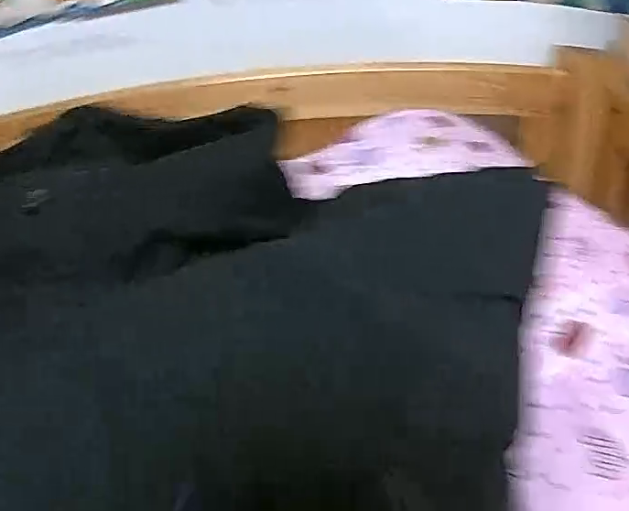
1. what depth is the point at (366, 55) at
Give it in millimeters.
606 mm
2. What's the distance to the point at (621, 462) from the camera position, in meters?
0.193 m
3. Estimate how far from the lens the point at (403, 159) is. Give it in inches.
15.0 in
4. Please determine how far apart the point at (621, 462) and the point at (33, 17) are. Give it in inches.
26.9 in
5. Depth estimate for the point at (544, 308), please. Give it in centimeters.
26.5 cm
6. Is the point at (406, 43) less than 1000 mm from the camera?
Yep
